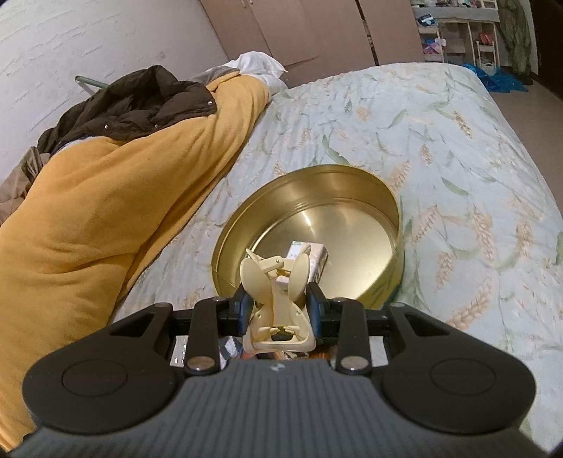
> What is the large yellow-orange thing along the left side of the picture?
A blanket or similar piece of fabric
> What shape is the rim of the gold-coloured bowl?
Round
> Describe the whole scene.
A gripper with white fingers and a black body is held over a bed covered with a leaf-patterned sheet. A shiny gold-coloured bowl with a small white item in it sits on the bed, and a yellow-orange blanket and dark brown fabric are piled on the left. Brown cabinet doors and a shelf with various items are in the background.
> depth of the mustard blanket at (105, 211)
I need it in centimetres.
44.8cm
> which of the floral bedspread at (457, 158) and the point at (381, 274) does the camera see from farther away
The floral bedspread at (457, 158)
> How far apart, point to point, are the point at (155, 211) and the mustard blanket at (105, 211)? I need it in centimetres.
12.1cm
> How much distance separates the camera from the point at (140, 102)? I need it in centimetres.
68.0cm
